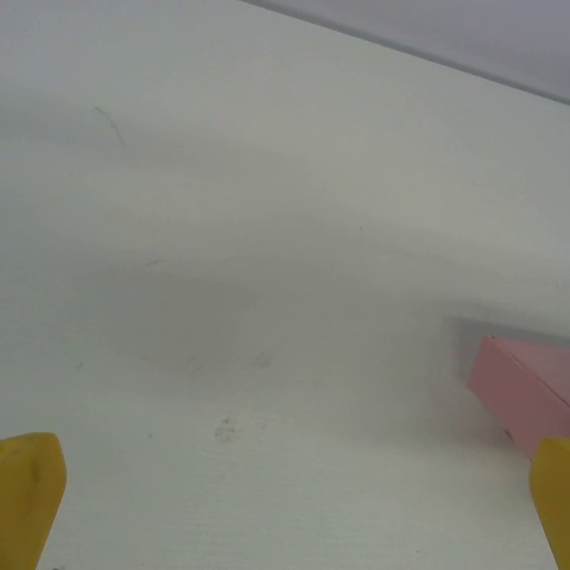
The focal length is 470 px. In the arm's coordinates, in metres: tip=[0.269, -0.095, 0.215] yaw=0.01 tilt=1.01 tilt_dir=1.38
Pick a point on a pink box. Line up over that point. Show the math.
Pink box: pixel (542, 391)
Spot straight below the gripper: (188, 516)
Error right in the image ≈ 0.161 m
Error up in the image ≈ 0.055 m
Image right, in the arm's axes = (cos(yaw), sin(yaw)) = (cos(0.01), sin(0.01)) = (1.000, 0.010)
Image up, in the arm's axes = (-sin(yaw), cos(yaw)) = (-0.010, 1.000)
Move = error right × image right + error up × image up = 0.161 × (1.000, 0.010) + 0.055 × (-0.010, 1.000) = (0.160, 0.057) m
New position = tip + move = (0.269, -0.095) + (0.160, 0.057) = (0.429, -0.038) m
Distance to move = √(0.160² + 0.057²) = 0.170 m
Lined up already (within 0.02 m)? 0.170 ≥ 0.02, so no
